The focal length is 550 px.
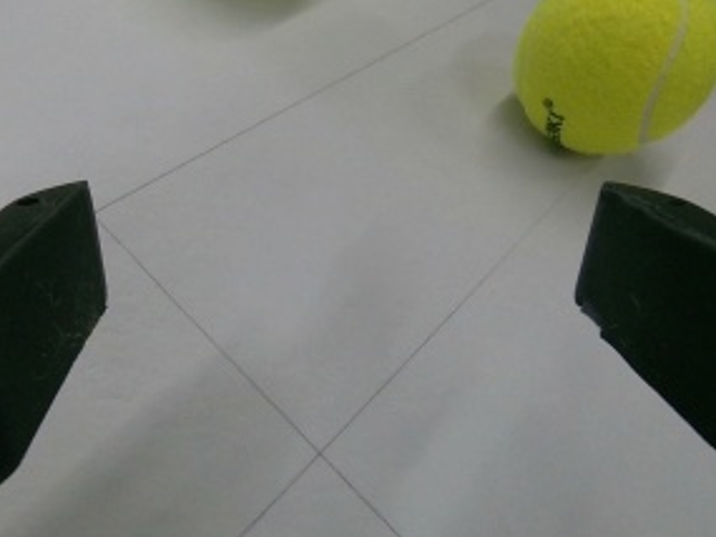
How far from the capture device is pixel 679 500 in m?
0.145

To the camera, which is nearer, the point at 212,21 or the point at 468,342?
the point at 468,342

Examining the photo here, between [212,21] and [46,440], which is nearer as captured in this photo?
[46,440]

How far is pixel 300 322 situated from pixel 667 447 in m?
0.103

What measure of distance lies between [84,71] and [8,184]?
0.056m

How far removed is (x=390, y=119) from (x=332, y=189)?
4.6cm

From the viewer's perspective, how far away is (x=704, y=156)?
242mm

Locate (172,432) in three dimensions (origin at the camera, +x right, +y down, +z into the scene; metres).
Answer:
(-0.041, 0.036, 0.117)

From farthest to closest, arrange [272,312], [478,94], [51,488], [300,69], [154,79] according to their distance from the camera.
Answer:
[478,94]
[300,69]
[154,79]
[272,312]
[51,488]

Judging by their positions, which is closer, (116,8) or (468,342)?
(468,342)

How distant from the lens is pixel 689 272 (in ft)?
0.254

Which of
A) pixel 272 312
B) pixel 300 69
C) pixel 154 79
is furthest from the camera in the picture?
pixel 300 69

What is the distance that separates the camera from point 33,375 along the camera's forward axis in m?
0.069

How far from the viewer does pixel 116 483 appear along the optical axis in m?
0.108

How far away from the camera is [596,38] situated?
175mm

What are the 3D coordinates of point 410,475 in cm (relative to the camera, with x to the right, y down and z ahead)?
(1.2, 4.7, 12.7)

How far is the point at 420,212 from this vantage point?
7.03 inches

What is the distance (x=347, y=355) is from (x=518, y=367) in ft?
0.158

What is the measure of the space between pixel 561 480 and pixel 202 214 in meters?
0.117

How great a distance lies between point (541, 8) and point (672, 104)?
0.175 feet

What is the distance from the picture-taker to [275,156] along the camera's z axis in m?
0.176

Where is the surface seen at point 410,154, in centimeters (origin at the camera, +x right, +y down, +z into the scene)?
(1.8, -4.0, 19.4)

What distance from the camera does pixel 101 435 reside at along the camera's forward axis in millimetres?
113
